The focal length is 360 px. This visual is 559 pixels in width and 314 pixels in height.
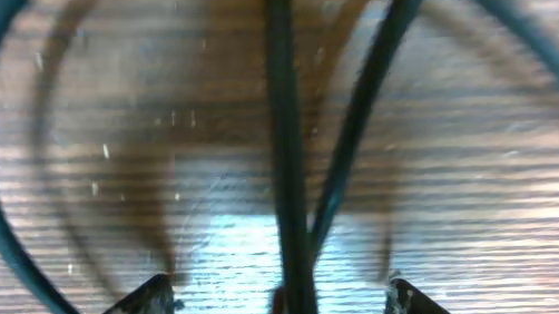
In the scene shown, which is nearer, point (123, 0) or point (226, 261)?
point (123, 0)

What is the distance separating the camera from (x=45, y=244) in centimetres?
9.5

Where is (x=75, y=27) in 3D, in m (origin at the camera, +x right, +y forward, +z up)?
(-0.042, 0.074, 0.026)

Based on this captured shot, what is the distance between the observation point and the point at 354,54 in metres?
0.08

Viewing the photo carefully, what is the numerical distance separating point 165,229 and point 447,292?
0.265 feet

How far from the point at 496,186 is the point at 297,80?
0.185 ft

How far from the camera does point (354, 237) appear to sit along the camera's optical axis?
95 millimetres

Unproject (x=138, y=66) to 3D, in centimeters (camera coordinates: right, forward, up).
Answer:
(-3.0, 7.8, 1.9)

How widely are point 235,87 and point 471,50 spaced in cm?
5.1

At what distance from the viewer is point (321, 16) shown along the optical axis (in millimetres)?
74

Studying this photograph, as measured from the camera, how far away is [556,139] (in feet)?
0.28

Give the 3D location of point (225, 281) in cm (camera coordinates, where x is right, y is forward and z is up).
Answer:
(-1.5, 10.0, -3.5)

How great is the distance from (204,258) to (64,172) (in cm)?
4.1

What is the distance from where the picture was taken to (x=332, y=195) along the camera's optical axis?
9.0 cm

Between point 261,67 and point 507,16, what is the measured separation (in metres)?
0.05

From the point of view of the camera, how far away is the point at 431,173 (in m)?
0.09

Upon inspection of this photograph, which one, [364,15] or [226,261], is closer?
[364,15]

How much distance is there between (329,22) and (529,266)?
8.7cm

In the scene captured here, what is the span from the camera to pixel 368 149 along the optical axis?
8.5 centimetres

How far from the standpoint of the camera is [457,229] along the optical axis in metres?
0.09

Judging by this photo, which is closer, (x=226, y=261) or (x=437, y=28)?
(x=437, y=28)
